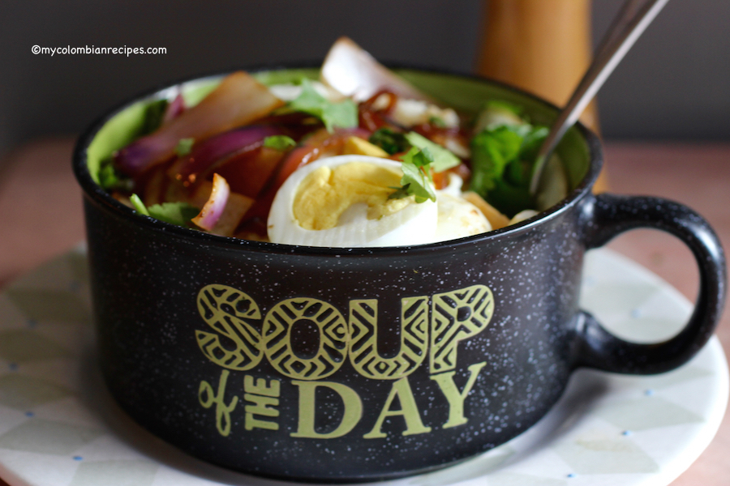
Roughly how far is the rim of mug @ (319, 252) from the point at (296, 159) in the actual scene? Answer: ~44 mm
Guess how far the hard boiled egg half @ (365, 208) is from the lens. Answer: ~277 mm
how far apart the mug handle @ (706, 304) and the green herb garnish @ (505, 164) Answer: ~68 mm
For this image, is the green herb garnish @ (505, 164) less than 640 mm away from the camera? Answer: Yes
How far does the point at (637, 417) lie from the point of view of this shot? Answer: ~305 mm
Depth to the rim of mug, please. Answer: ~260 mm
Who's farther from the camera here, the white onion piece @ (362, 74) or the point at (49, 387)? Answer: The white onion piece @ (362, 74)
